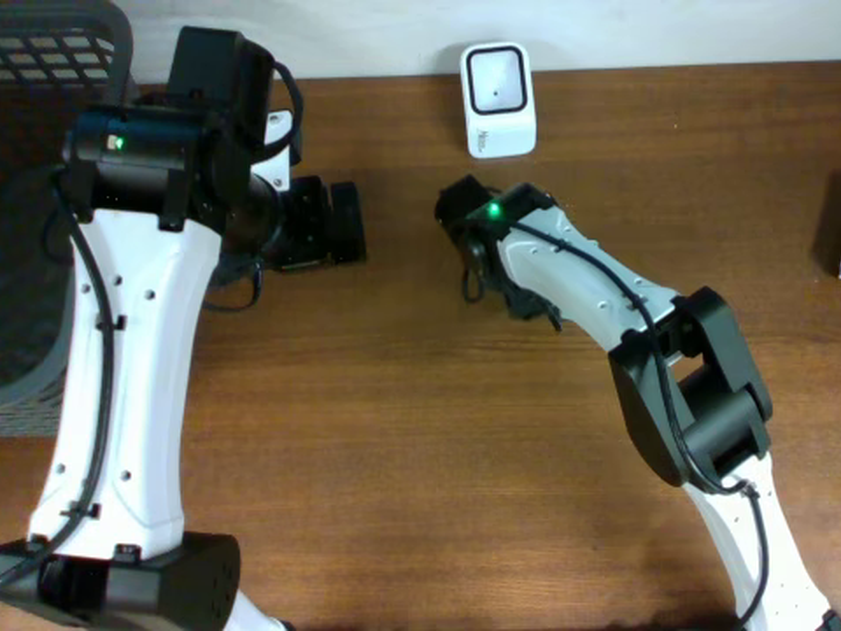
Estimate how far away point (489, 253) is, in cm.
71.3
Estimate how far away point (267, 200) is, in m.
0.543
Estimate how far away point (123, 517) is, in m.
0.401
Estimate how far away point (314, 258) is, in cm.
59.2
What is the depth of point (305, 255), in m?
0.593
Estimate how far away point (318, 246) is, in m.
0.593
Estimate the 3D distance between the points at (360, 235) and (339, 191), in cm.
4.3
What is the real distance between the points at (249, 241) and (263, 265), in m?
0.055
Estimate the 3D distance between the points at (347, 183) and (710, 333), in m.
0.297
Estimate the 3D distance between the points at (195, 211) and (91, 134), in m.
0.067
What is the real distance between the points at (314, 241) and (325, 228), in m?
0.012
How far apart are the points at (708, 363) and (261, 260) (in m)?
0.342
